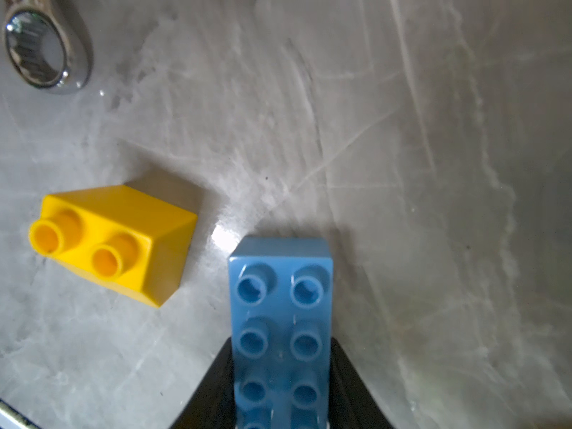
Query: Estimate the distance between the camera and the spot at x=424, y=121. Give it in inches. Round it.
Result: 3 in
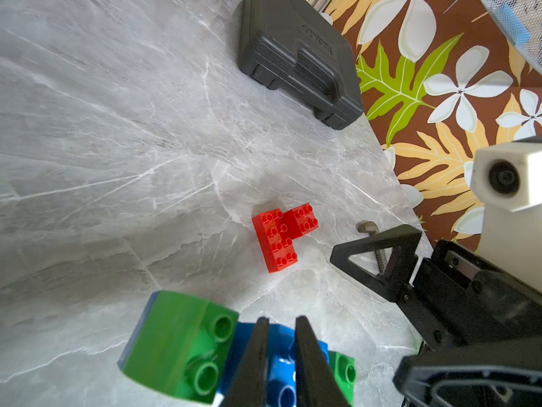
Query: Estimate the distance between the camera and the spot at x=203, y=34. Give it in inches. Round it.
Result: 13 in
